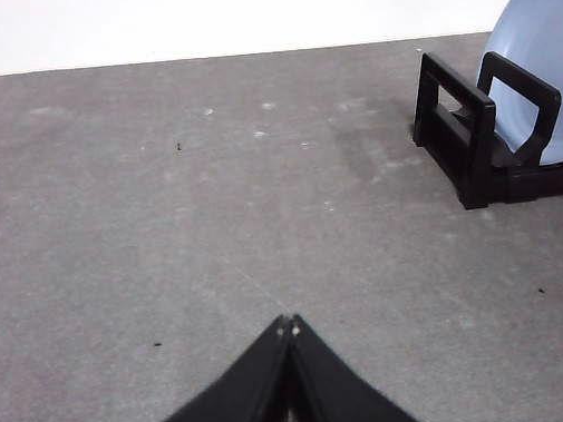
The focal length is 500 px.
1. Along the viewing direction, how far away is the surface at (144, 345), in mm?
Maybe 269 mm.
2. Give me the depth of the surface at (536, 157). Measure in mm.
I'd estimate 357 mm.
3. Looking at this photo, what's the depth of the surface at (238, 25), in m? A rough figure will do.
0.68 m or so.
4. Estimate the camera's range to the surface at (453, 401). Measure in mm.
Approximately 231 mm.
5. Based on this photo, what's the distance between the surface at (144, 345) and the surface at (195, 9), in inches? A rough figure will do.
Estimated: 20 in.
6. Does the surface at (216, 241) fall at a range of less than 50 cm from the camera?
yes
